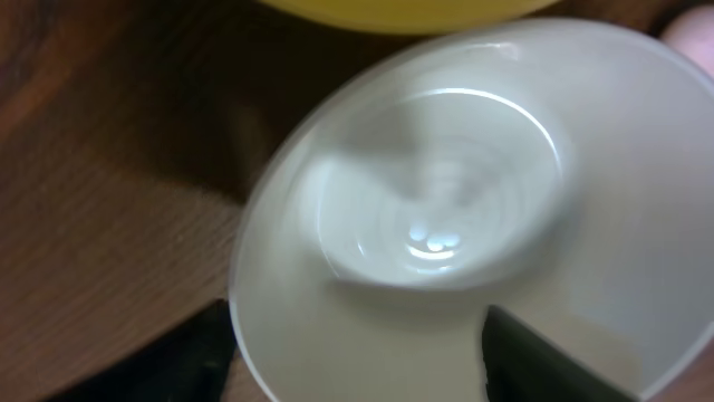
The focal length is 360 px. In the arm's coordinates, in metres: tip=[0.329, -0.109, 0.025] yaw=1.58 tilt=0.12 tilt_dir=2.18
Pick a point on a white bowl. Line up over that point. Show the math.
White bowl: pixel (343, 342)
Going straight down, the gripper lands at: (345, 270)
Error right in the image ~ -0.001 m
Error up in the image ~ -0.022 m
Image right, in the arm's axes = (cos(yaw), sin(yaw)) = (cos(1.58), sin(1.58)) = (-0.009, 1.000)
Image up, in the arm's axes = (-sin(yaw), cos(yaw)) = (-1.000, -0.009)
Move = error right * image right + error up * image up = -0.001 * (-0.009, 1.000) + (-0.022) * (-1.000, -0.009) = (0.022, -0.001) m
New position = tip + move = (0.329, -0.109) + (0.022, -0.001) = (0.351, -0.110) m
Length of the move = sqrt(0.022**2 + (-0.001)**2) = 0.022 m
Lined up already (within 0.02 m)? 0.022 >= 0.02, so no
